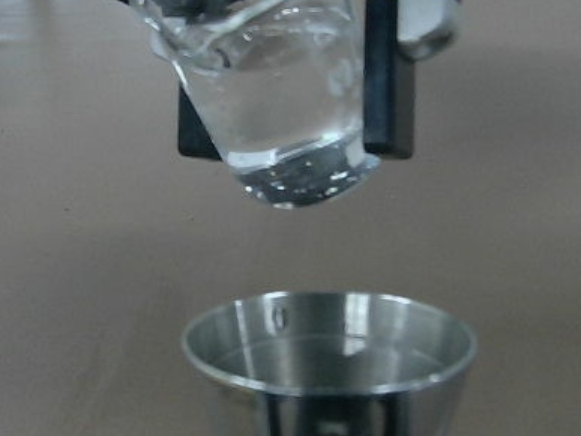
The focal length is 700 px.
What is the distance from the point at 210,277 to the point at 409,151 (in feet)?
0.88

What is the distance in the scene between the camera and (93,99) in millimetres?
674

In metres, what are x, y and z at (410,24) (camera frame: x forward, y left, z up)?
(0.165, -0.028, 0.046)

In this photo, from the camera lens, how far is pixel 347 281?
41.9cm

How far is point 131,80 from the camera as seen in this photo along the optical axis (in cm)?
71.2

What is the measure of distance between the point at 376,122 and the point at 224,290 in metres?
0.27

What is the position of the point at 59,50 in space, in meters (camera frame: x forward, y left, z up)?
(0.805, 0.271, 0.196)

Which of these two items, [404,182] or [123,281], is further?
[404,182]

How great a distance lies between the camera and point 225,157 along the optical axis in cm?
17.9

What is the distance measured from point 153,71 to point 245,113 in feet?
1.96

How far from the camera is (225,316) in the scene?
168mm

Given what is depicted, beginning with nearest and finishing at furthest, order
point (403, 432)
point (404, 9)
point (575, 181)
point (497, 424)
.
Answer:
point (403, 432), point (404, 9), point (497, 424), point (575, 181)

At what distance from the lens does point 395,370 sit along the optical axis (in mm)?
165

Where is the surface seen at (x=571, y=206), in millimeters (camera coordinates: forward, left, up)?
(479, -190, 8)

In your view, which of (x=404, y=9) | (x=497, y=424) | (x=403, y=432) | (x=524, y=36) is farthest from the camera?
(x=524, y=36)

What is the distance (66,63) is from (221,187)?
346 millimetres

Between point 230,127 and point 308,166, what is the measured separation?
0.02 meters

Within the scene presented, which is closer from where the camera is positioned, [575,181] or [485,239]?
[485,239]

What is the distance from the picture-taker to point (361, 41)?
0.554ft

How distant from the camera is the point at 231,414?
12.0cm

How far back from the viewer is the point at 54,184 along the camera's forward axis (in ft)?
1.76

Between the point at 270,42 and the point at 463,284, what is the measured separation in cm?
28.8
